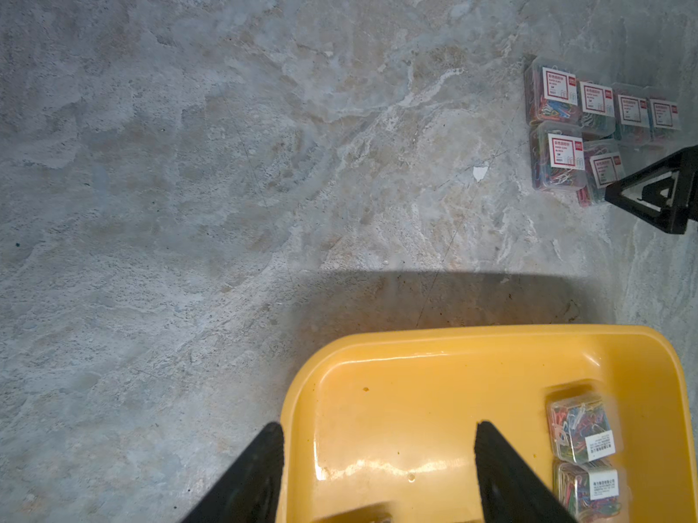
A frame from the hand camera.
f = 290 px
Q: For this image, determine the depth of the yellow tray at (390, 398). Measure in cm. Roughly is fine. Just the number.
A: 26
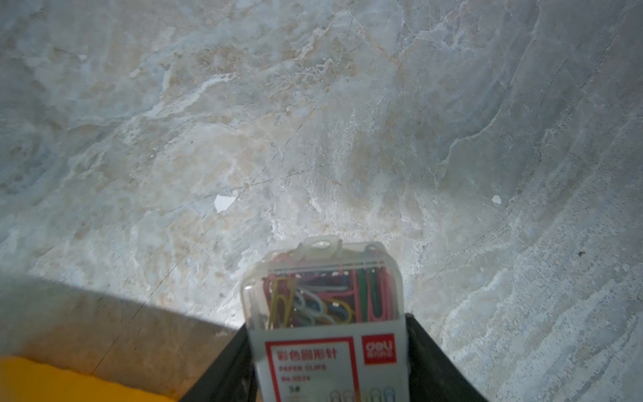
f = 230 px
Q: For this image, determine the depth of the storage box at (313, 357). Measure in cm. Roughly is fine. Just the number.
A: 7
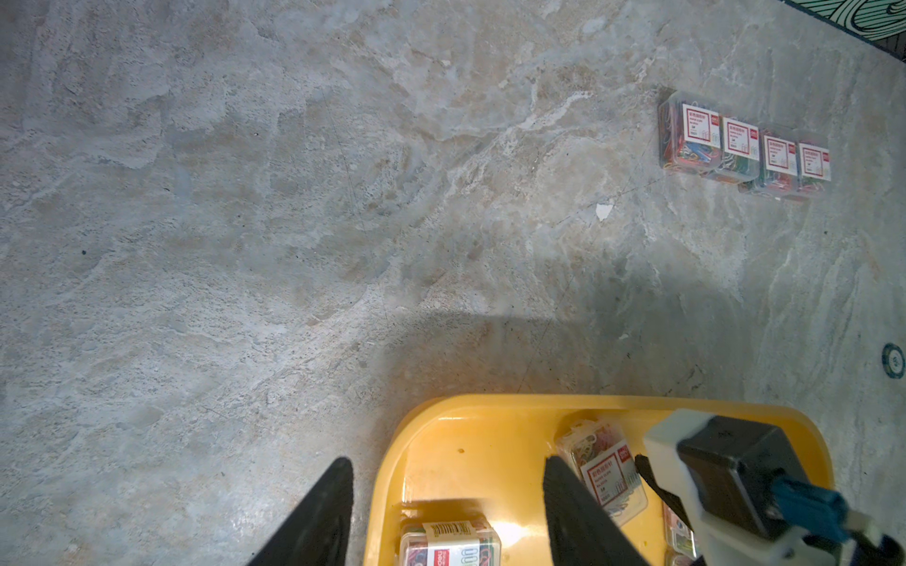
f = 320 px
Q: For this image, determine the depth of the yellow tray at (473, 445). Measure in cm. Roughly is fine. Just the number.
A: 24
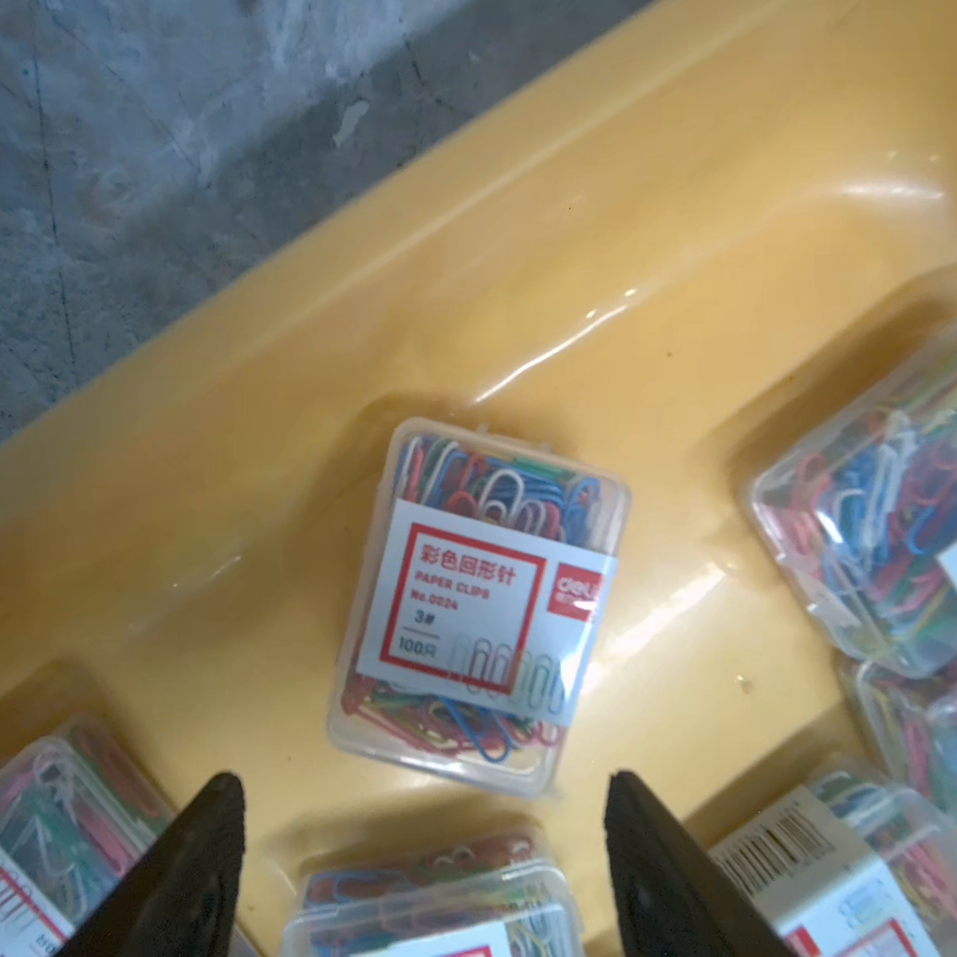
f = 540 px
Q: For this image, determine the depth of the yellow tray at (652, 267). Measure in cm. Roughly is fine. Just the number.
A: 13
